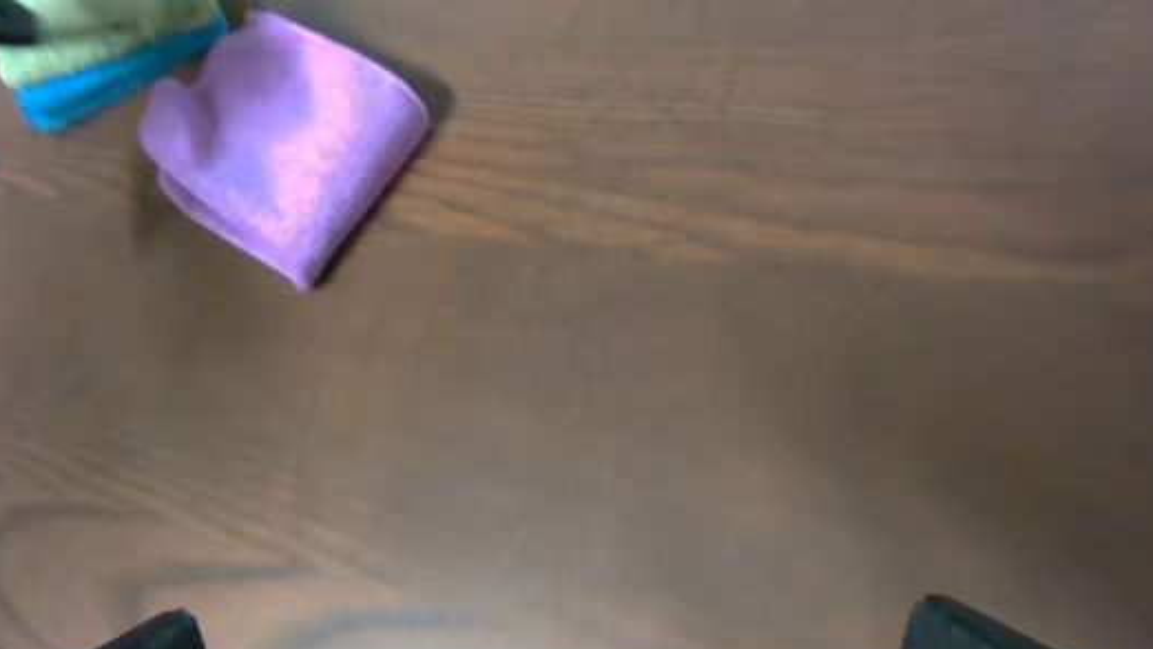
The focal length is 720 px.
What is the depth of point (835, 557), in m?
0.27
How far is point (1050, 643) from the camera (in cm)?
24.3
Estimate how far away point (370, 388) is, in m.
0.35
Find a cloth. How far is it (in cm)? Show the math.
Pixel: (286, 136)
Edges: (203, 225), (339, 45)
Size in the image = sqrt((339 - 203)^2 + (225 - 45)^2) = 226 px
True size: about 13.0 cm
Depth = focal length * true size / size in the image = 720 * 13.0 / 226 = 41.4 cm
